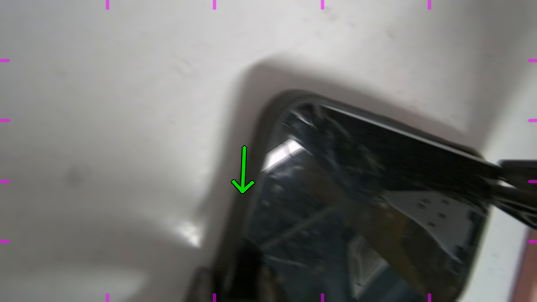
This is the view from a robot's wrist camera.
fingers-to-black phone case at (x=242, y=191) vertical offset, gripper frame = up: 25 millimetres
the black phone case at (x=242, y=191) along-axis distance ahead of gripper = 10 millimetres
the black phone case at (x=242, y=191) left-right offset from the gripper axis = right: 4 millimetres
